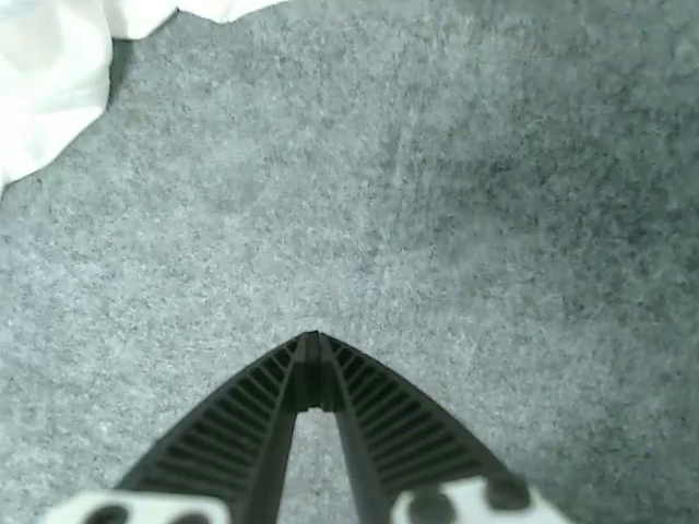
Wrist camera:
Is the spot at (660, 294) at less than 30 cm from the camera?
yes
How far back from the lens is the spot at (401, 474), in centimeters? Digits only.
8.3
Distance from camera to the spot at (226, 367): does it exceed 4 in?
yes
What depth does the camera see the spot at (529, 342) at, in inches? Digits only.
8.1
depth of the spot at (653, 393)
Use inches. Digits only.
8.0
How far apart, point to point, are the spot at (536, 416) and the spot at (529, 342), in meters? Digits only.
0.033
